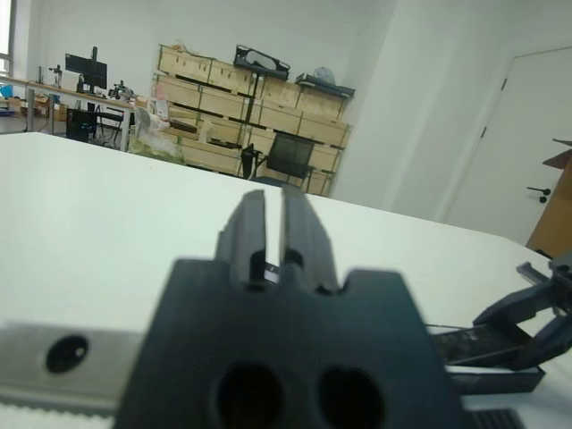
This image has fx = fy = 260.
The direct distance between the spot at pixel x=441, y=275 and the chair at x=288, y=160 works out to 2.73 metres.
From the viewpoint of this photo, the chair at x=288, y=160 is 3.03 metres away.
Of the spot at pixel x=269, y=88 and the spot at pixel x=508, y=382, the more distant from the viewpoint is the spot at pixel x=269, y=88.
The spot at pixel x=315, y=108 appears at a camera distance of 3.22 metres.
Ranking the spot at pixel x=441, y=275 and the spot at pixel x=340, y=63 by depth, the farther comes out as the spot at pixel x=340, y=63.
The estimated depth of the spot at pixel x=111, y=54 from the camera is 3.43 metres.
